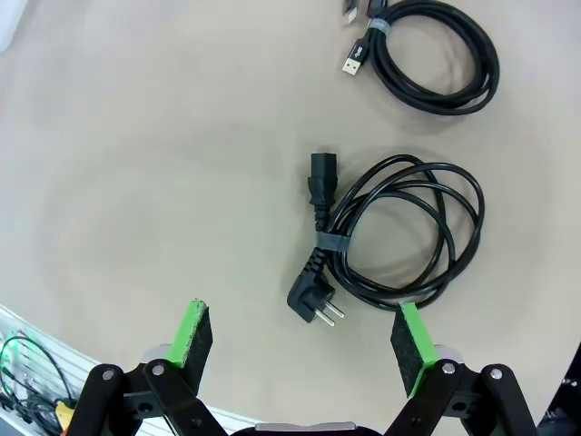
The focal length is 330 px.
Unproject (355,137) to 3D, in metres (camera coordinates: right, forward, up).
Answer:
(0.054, 0.269, 0.074)

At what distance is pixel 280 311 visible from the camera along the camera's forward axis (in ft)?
0.95

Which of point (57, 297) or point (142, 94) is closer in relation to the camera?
point (142, 94)

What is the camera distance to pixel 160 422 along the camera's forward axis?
48.7 centimetres

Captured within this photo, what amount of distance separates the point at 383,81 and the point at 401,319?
202mm

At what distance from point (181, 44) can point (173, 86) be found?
4.5cm

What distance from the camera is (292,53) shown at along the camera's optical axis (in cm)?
26.5

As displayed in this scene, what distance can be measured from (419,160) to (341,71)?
0.10m

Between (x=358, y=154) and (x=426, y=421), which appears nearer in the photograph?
(x=426, y=421)

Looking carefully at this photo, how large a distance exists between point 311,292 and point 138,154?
8.00 inches

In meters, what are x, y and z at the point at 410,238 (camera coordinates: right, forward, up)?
(0.103, 0.274, -0.011)

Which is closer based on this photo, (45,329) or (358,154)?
(358,154)

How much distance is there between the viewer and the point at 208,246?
290mm

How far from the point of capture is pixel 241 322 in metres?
0.29

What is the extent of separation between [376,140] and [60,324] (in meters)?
0.40

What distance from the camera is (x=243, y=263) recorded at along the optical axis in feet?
0.95

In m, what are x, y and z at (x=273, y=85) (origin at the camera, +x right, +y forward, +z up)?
(-0.016, 0.270, 0.121)

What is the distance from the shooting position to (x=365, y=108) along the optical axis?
0.27 metres

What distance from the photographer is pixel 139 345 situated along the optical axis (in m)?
0.31

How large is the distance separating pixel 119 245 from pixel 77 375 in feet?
1.35

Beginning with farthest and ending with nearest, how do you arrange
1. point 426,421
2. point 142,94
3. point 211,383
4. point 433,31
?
point 211,383
point 142,94
point 433,31
point 426,421

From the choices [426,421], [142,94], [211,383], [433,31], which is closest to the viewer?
[426,421]

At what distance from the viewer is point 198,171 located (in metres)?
0.28
